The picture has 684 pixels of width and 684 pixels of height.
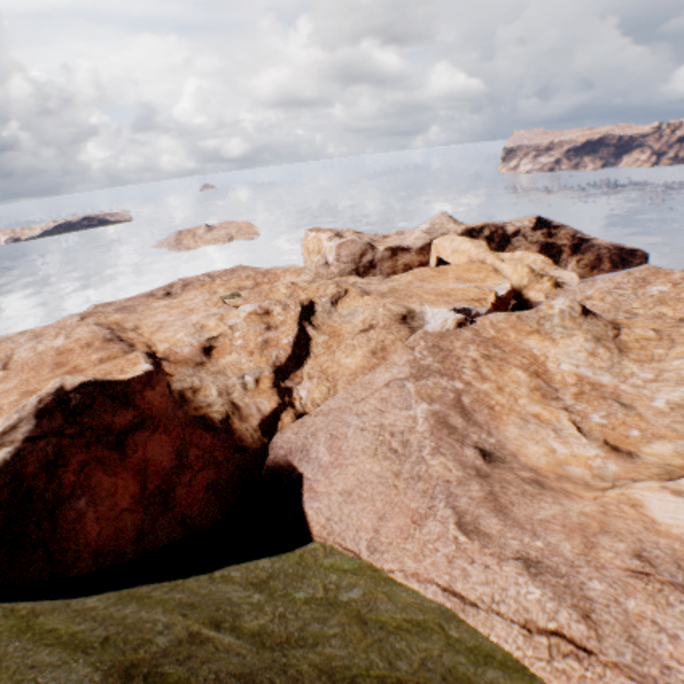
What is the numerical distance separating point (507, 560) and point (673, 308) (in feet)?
111

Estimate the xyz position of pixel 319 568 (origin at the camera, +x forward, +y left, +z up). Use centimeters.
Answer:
(2088, 99, -873)

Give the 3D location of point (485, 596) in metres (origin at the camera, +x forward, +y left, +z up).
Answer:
(18.21, -4.58, -8.25)

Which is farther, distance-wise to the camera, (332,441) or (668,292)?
(668,292)

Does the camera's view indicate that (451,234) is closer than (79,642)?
No

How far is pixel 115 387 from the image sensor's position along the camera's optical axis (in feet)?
72.1

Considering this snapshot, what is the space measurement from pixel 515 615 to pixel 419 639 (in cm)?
322

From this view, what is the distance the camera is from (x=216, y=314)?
4984 cm

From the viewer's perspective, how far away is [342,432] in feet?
99.6

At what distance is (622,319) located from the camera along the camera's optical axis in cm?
4172

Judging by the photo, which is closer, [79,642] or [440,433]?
[79,642]

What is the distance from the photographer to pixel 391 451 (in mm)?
26969

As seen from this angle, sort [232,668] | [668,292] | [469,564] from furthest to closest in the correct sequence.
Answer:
[668,292] → [469,564] → [232,668]

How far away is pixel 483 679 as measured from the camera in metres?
15.4

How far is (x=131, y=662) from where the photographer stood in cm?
1129

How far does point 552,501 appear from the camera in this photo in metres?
21.6

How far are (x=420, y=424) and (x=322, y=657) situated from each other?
1430 centimetres

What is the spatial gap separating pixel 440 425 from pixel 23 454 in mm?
18407

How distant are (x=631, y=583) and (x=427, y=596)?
640cm

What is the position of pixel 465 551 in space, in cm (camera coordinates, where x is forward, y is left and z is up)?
(1968, -432, -740)

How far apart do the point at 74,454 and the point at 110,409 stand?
2933 mm

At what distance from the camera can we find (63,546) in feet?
54.3

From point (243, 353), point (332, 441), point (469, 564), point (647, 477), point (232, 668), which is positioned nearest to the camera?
point (232, 668)
